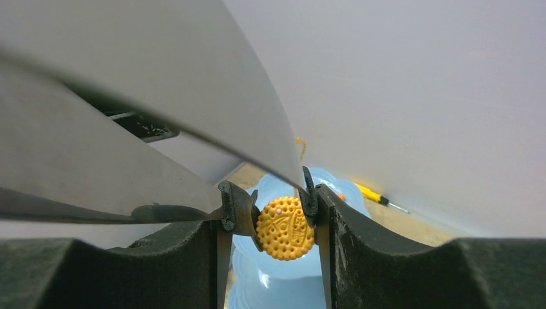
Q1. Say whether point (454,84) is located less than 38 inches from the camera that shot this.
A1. yes

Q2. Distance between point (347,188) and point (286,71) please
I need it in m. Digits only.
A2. 0.349

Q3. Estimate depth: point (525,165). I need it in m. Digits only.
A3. 0.387

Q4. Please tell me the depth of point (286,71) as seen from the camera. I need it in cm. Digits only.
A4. 59.6

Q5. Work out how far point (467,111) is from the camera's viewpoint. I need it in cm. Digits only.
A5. 40.1

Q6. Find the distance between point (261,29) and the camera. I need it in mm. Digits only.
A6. 578

